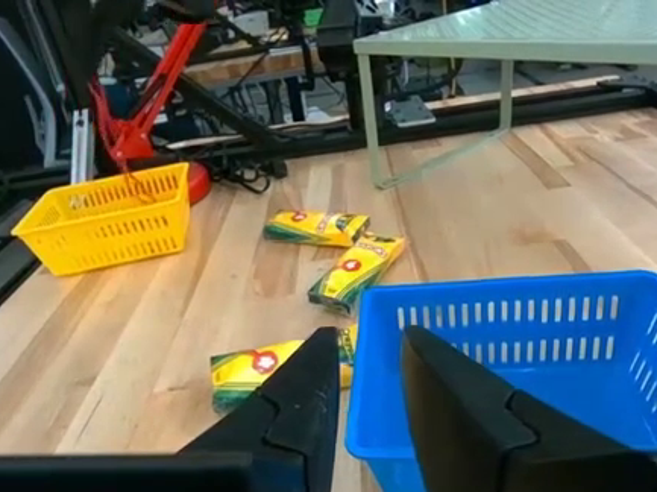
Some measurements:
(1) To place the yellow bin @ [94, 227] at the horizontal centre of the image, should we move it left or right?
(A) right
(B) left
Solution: A
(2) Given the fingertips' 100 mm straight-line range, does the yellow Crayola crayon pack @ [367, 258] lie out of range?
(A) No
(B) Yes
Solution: B
